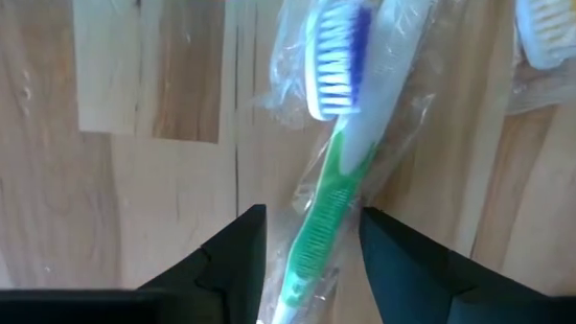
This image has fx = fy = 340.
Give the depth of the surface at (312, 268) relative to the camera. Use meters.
0.111 meters
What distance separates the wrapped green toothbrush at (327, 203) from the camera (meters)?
0.106 meters
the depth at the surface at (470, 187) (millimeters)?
112 millimeters
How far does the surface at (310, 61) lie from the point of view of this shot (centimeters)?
9.4 centimeters
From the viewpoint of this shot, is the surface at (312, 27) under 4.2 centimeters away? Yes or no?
no
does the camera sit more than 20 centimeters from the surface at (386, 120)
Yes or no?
no
